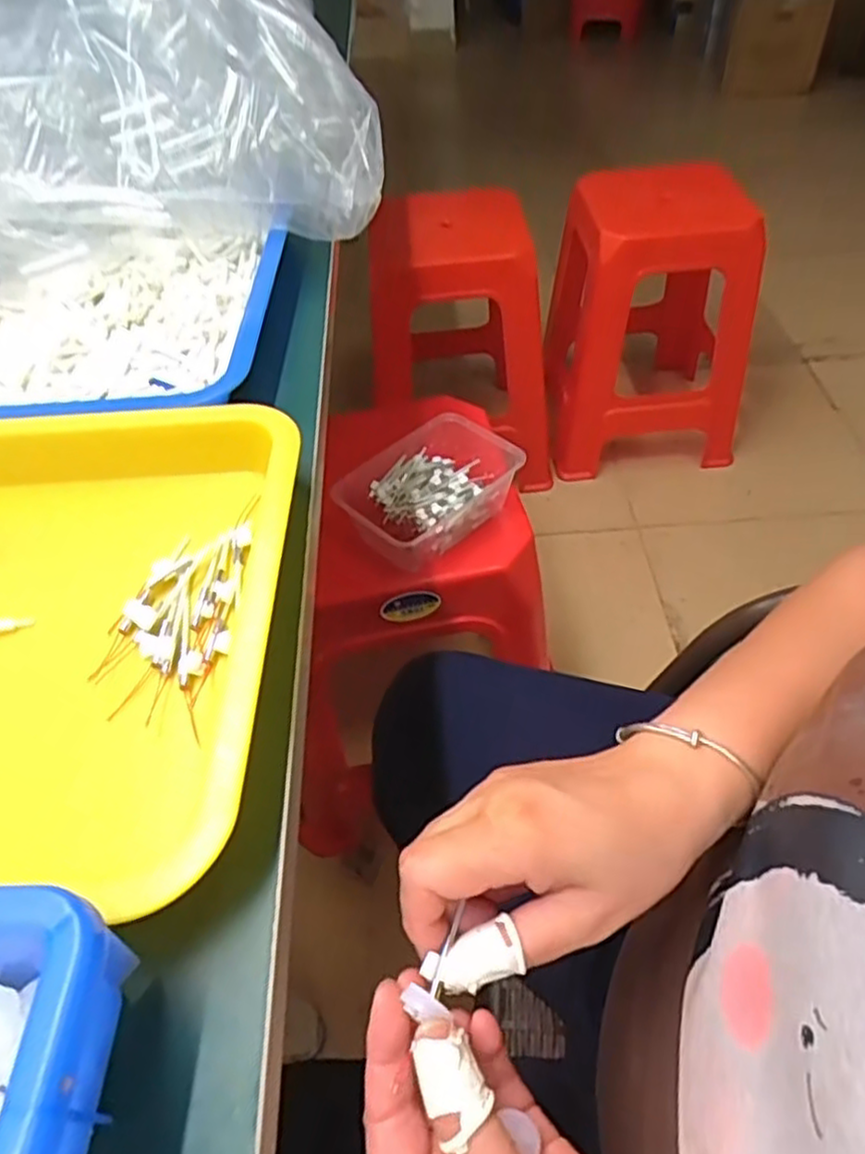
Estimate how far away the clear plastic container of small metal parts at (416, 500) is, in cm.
70.8
